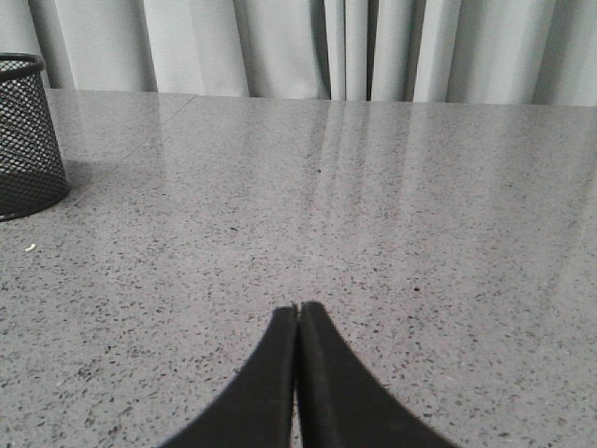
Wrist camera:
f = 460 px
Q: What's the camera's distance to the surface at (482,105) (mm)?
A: 601 mm
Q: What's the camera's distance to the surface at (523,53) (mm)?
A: 578 mm
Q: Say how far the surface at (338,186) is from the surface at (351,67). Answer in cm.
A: 29.4 cm
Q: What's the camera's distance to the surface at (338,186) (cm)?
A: 37.4 cm
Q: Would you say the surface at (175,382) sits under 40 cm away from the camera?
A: Yes
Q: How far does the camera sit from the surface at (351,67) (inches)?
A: 24.0 in
